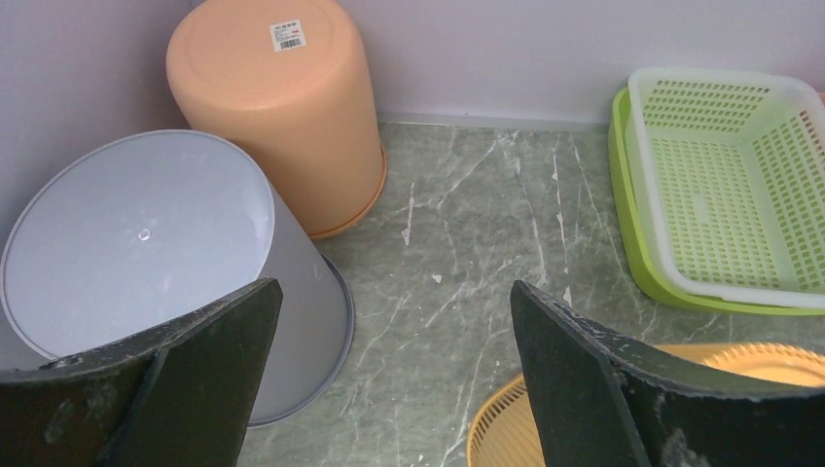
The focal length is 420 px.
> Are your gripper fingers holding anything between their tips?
No, nothing is between them.
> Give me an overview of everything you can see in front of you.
Two plastic buckets, one grey and one orange, stand upside down on the left, on a grey marble-patterned surface against a pale wall. On the right are a white perforated basket set in a green one, with orange perforated basketware below them. Two dark gripper fingers reach in from the bottom of the view.
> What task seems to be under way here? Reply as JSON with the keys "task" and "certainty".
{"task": "handling or sorting plastic buckets and baskets", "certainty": "low"}
> how far forward along the approach axis is the smooth grey bucket located at column 137, row 243 relative to the finger tips
No need to be exact.
0.11 m.
> If the gripper were to line up with the smooth grey bucket located at column 137, row 243, would it shift left or right?
Left.
